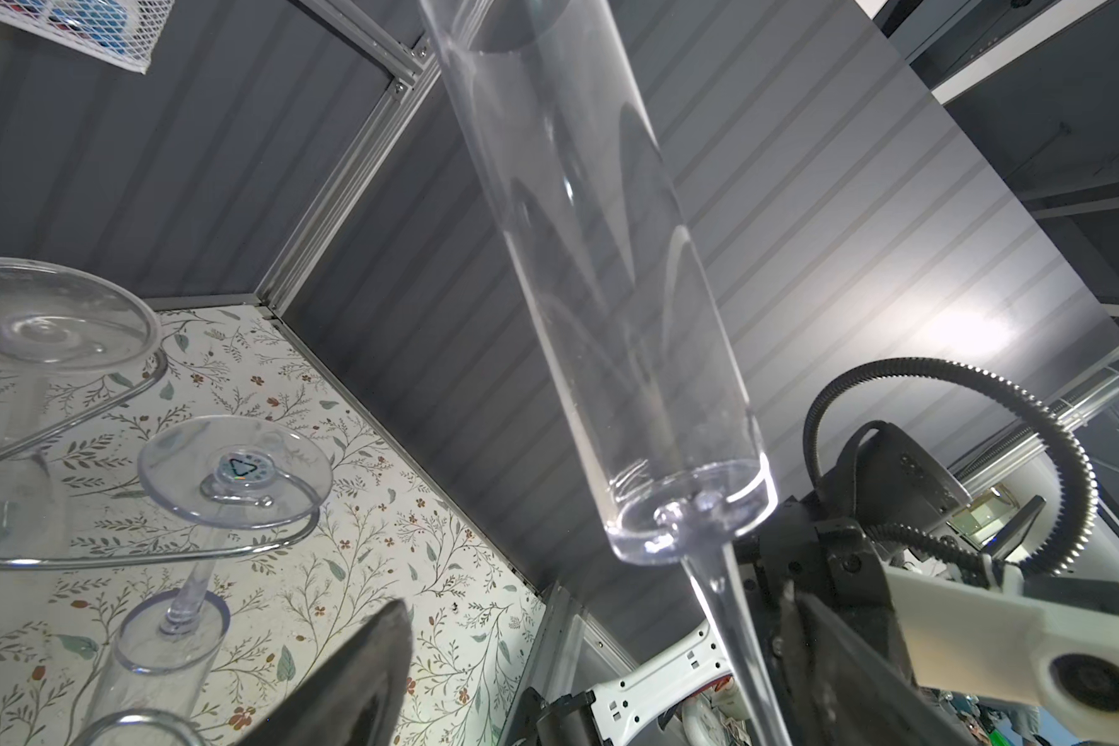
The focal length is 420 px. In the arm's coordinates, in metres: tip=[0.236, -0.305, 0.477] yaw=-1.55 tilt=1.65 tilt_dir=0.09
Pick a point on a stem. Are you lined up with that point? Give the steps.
Stem: at (709, 563)
Where the gripper would land if lowered straight down: (595, 624)
Error right in the picture ≈ 0.013 m
Error up in the picture ≈ 0.007 m
Picture right, in the arm's axes = (cos(yaw), sin(yaw)) = (cos(-1.55), sin(-1.55)) = (0.021, -1.000)
Picture up, in the arm's axes = (-sin(yaw), cos(yaw)) = (1.000, 0.021)
Move = error right * picture right + error up * picture up = 0.013 * (0.021, -1.000) + 0.007 * (1.000, 0.021) = (0.007, -0.013) m
Target = tip + move = (0.236, -0.305) + (0.007, -0.013) = (0.243, -0.318) m
Length of the move = sqrt(0.007^2 + (-0.013)^2) = 0.015 m
Lined up (within 0.02 m)? 0.015 < 0.02, so yes
